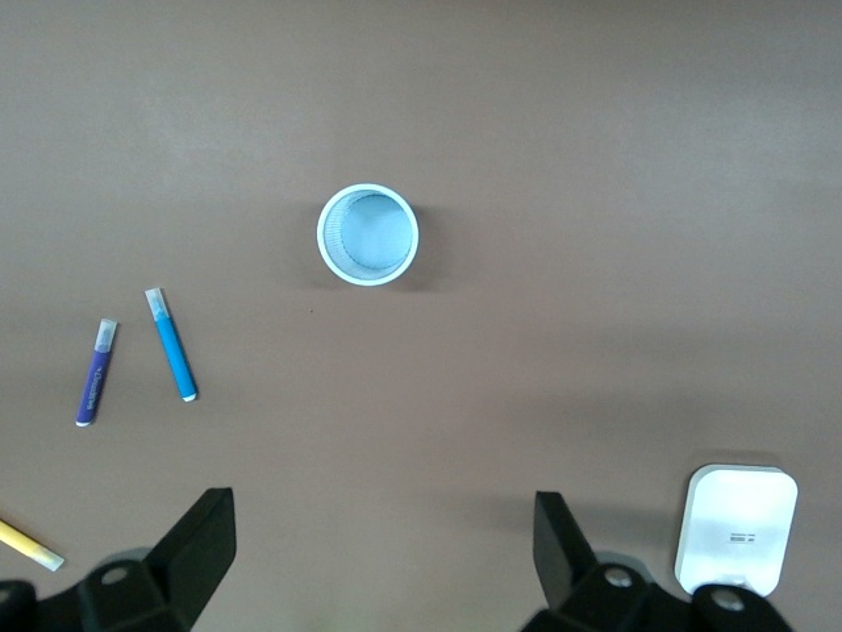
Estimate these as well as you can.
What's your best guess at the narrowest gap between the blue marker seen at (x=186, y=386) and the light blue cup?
21 centimetres
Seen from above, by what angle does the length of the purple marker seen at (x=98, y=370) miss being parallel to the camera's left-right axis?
70°
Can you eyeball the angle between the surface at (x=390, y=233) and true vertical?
84°
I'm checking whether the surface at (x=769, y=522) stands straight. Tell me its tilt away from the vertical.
89°
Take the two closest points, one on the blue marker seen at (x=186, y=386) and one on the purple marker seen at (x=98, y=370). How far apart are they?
5 centimetres
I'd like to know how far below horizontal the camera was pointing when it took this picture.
79°
